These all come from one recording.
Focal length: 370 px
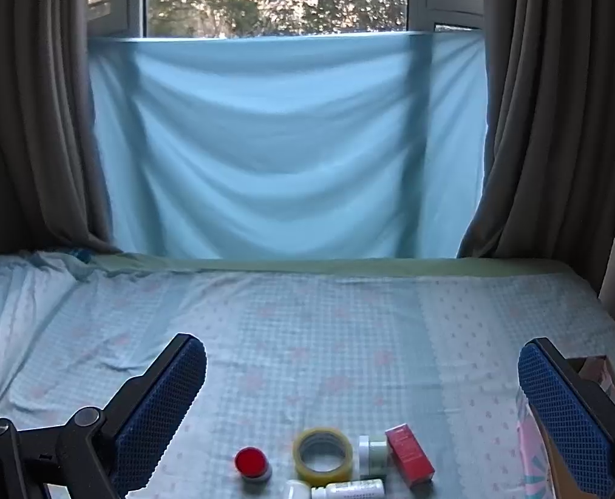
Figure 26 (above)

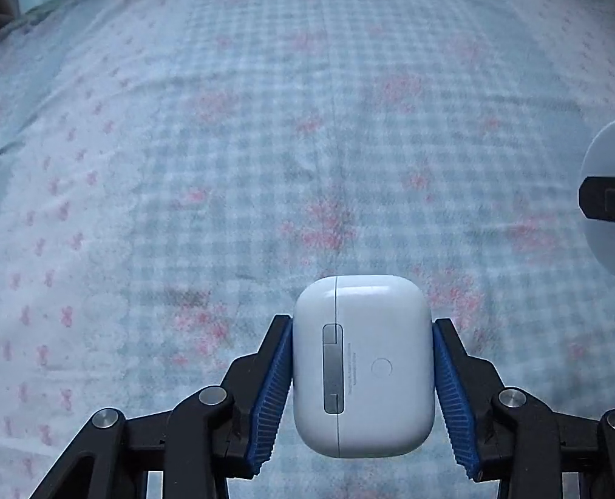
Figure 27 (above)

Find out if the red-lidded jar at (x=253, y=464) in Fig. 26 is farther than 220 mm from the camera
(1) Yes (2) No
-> 1
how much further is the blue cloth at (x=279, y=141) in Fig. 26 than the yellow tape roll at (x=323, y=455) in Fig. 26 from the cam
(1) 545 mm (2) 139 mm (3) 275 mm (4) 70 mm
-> 1
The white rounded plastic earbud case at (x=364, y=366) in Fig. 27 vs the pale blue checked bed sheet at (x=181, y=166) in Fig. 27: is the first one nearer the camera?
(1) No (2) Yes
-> 2
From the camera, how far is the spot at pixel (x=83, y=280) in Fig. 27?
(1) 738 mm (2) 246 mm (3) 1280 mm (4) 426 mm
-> 2
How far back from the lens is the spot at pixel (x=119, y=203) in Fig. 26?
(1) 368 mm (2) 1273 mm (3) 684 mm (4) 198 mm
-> 2
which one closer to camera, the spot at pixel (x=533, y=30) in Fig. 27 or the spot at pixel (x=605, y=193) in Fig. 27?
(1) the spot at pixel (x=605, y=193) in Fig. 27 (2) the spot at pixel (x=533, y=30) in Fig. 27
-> 1
